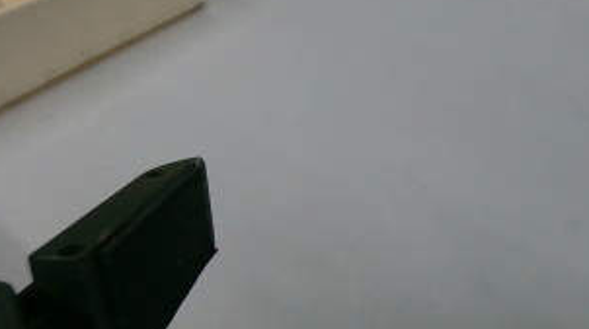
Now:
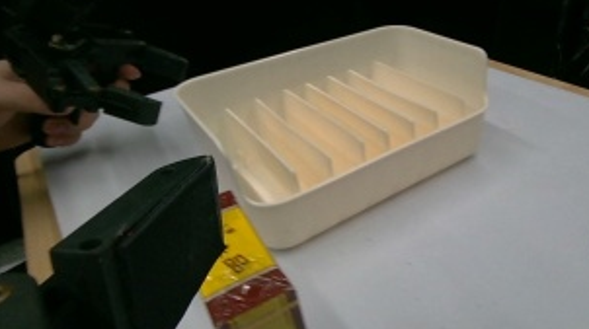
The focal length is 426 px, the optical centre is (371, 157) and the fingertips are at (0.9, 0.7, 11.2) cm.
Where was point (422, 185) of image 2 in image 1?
[134, 46]
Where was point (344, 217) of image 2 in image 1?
[9, 95]
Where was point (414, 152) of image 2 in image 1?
out of view
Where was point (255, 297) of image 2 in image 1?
out of view
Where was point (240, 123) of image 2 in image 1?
out of view
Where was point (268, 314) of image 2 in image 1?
out of view
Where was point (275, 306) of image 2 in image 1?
out of view
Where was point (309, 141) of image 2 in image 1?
out of view
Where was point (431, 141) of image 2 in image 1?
out of view
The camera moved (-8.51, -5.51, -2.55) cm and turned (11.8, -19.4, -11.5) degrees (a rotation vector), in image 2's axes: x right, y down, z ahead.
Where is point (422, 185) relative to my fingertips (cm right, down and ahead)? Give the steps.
Same point in image 1: (134, 46)
Lens distortion: small
With the camera's turn undone = (134, 46) rotated by (-11.8, 19.4, 11.5) degrees = (317, 118)
Shift in x = 317 - 422 = -105 px
Pixels from centre = 317 - 371 = -54 px
Depth = (focal length * move right - pixels from centre * move ahead) / shift = (426 * (-8.51) - (-54) * (-2.55)) / (-105) = (-3625.26 - 137.7) / (-105) = -3762.96 / (-105) = 35.8 cm
Right of the camera = (x - centre x) * depth / focal length = (422 - 371) * 35.8 / 426 = 4.3 cm
Down from the camera = (y - centre y) * depth / focal length = (185 - 157) * 35.8 / 426 = 2.4 cm
Offset = (right, down, depth) - fingertips = (4.3, 2.4, 35.8) - (0.9, 0.7, 11.2) = (3.4, 1.7, 24.6) cm
Between the fingers? no
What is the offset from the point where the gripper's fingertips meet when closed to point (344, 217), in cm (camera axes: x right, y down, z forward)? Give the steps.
Same point in image 1: (9, 95)
Lens distortion: small
With the camera's turn undone = (9, 95) rotated by (-11.8, 19.4, 11.5) degrees = (219, 142)
Shift in x = 219 - 344 = -125 px
Pixels from centre = 219 - 371 = -152 px
Depth = (focal length * move right - pixels from centre * move ahead) / shift = (426 * (-8.51) - (-152) * (-2.55)) / (-125) = (-3625.26 - 387.6) / (-125) = -4012.86 / (-125) = 32.1 cm
Right of the camera = (x - centre x) * depth / focal length = (344 - 371) * 32.1 / 426 = -2.0 cm
Down from the camera = (y - centre y) * depth / focal length = (217 - 157) * 32.1 / 426 = 4.5 cm
Offset = (right, down, depth) - fingertips = (-2.0, 4.5, 32.1) - (0.9, 0.7, 11.2) = (-2.9, 3.8, 20.9) cm
Between the fingers? no
